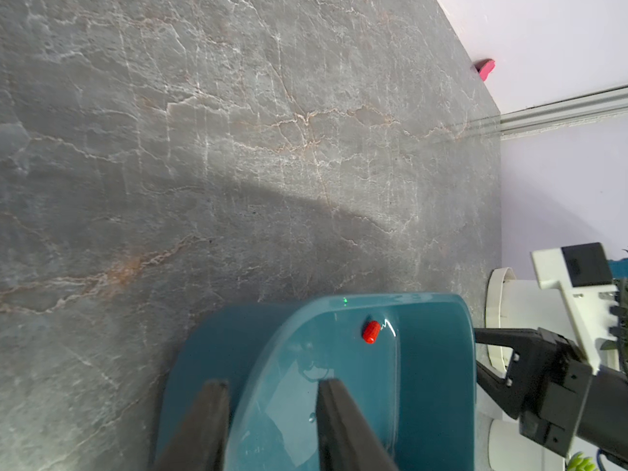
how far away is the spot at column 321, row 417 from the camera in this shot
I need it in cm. roughly 8.9 centimetres
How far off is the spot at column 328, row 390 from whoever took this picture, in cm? roughly 9.1 centimetres
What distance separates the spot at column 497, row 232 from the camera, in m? roughly 0.642 metres
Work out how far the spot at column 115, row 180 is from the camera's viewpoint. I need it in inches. roughly 5.0 inches
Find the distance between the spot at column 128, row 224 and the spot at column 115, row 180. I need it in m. roughly 0.019 metres
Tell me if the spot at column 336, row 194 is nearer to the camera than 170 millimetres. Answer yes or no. no
